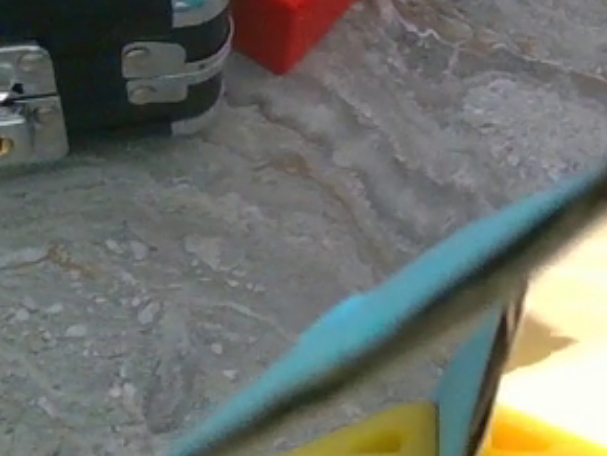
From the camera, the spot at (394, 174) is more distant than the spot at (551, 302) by 1.4 inches.
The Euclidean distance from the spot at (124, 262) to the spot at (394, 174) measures 3.0 inches.
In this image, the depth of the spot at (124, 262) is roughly 8.3 inches.
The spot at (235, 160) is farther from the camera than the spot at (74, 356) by 1.2 inches.
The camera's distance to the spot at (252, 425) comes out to 7.6 inches.
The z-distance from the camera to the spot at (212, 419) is 7.6 inches.
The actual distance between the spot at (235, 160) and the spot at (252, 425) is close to 2.8 inches.
